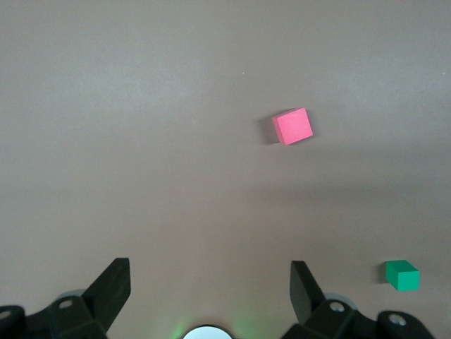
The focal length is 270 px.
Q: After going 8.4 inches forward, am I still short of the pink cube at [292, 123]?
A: Yes
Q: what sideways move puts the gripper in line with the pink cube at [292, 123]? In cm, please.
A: From here, 14 centimeters to the right.
